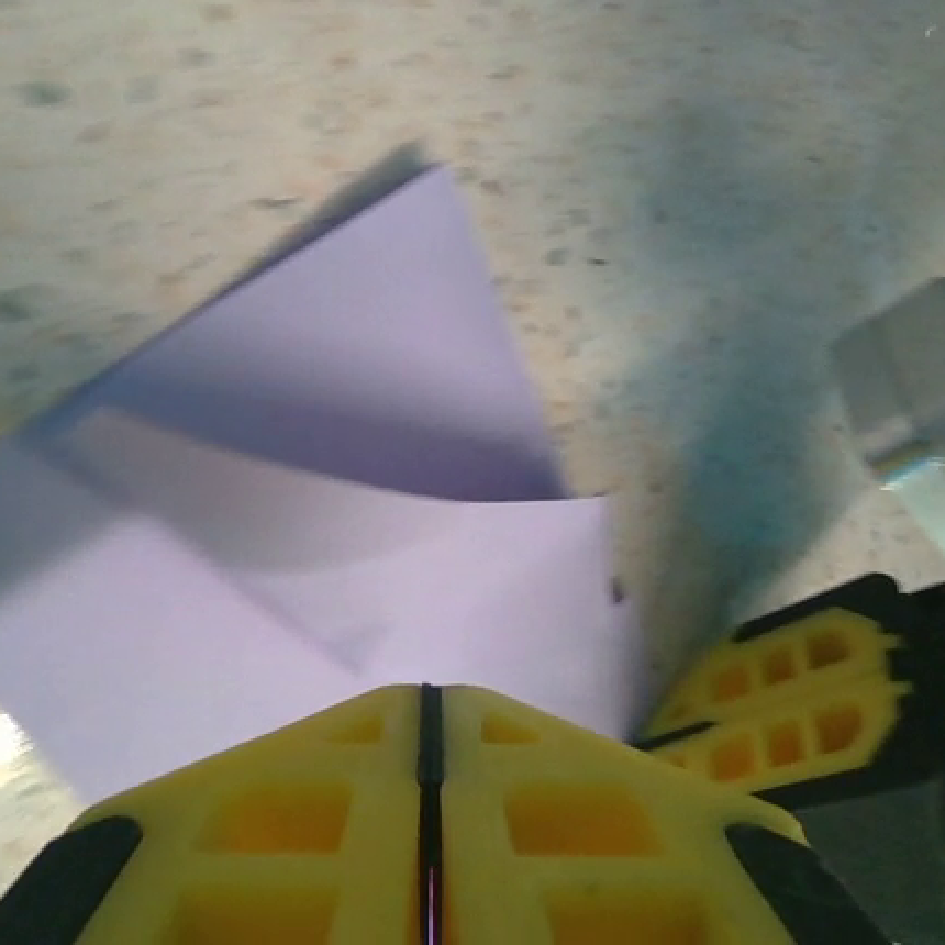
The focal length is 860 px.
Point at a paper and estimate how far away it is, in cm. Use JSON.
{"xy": [299, 506], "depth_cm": 13.4}
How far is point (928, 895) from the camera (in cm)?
15.6
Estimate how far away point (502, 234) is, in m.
0.153
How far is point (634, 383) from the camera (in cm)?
18.2
